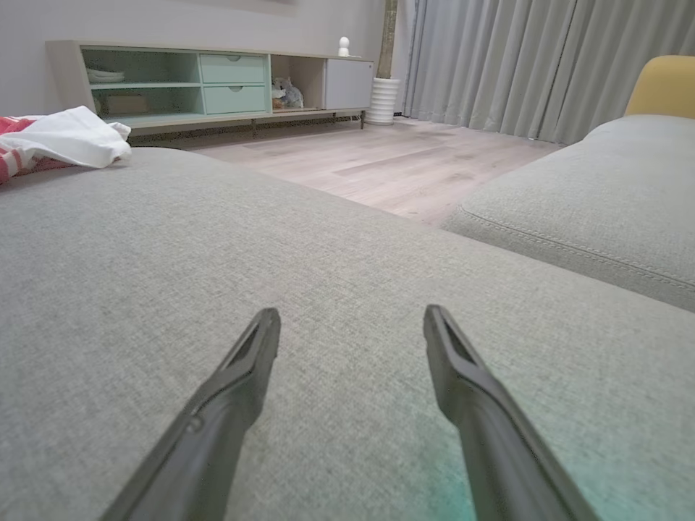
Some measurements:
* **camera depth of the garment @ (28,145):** 30 centimetres.
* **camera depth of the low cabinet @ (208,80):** 194 centimetres.
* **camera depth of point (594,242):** 36 centimetres.
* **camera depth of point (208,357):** 12 centimetres.
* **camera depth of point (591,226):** 37 centimetres.
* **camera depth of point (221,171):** 36 centimetres.
